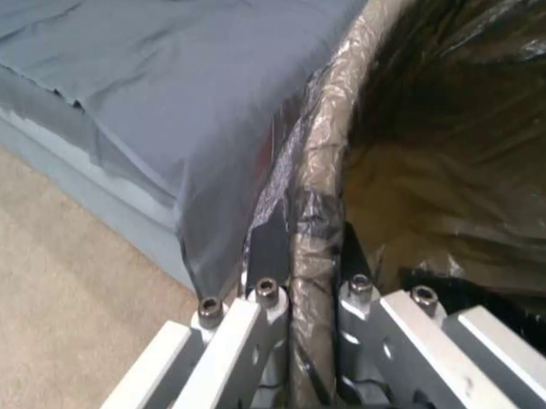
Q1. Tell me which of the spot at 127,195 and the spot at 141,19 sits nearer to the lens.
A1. The spot at 127,195.

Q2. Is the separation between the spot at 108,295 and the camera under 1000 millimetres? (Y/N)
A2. Y.

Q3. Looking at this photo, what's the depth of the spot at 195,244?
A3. Approx. 382 millimetres.

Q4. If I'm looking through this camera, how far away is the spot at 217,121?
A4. Approx. 397 millimetres.

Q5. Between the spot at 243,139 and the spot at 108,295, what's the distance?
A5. Approx. 413 millimetres.

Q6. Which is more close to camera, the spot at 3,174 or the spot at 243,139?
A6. The spot at 243,139.

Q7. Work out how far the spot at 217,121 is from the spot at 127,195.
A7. Approx. 192 millimetres.

